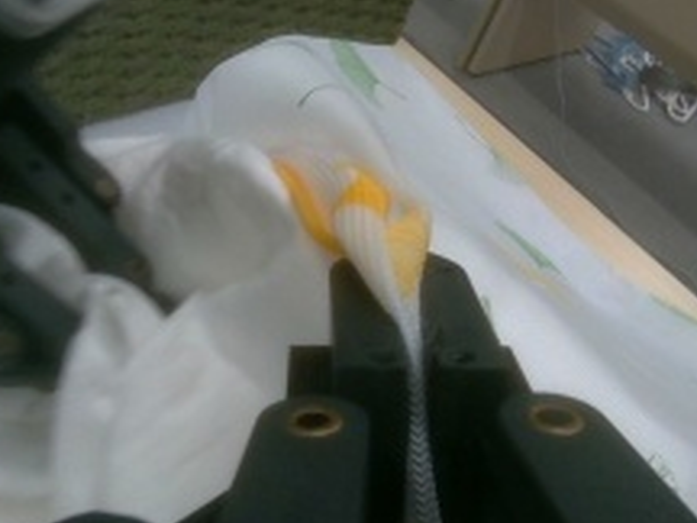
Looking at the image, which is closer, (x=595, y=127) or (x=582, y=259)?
(x=582, y=259)

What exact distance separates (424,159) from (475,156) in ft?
0.142

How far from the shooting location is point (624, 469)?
0.207 ft

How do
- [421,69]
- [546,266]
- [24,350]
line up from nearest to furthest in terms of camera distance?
1. [24,350]
2. [546,266]
3. [421,69]

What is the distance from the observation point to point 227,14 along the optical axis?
0.400m

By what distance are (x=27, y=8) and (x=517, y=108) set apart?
192.5 cm

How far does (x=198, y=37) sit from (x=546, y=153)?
1.549 meters

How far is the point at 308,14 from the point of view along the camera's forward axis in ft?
1.459

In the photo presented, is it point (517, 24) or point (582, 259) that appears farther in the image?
point (517, 24)

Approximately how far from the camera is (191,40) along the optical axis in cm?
39.6

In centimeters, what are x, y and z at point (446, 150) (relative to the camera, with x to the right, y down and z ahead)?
(6.5, -7.4, 47.0)

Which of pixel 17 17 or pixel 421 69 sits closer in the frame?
pixel 17 17

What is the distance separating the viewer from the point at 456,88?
22.40 inches

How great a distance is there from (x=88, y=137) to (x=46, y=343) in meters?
0.250

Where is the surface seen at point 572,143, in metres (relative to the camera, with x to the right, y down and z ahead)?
(0.597, -0.315, 1.890)

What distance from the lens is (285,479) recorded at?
6.1cm

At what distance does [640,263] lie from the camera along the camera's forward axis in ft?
1.601

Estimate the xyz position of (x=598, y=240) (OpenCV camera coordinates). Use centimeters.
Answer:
(17.2, -1.4, 48.9)

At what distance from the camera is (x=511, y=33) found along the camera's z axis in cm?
182.9

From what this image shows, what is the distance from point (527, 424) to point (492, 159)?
0.433m

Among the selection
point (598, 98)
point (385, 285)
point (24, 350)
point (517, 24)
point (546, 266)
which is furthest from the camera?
point (598, 98)

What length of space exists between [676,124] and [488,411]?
2.317 m

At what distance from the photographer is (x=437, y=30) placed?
194.1cm
